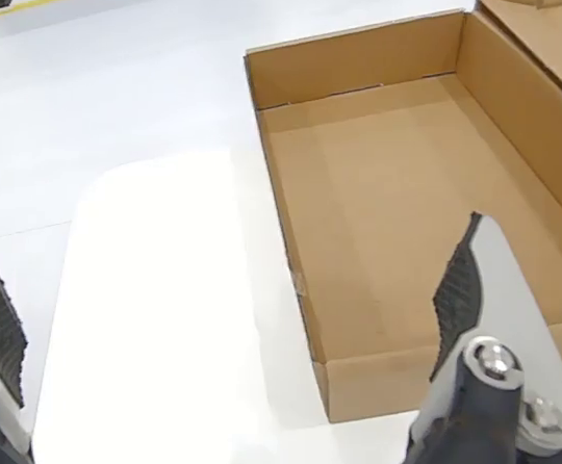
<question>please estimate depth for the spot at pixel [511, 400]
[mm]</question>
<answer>83</answer>
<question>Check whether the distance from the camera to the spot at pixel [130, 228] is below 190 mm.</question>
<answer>nope</answer>
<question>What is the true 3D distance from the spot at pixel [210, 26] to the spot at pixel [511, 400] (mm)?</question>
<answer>2146</answer>
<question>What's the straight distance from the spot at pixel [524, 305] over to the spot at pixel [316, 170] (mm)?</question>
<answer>337</answer>
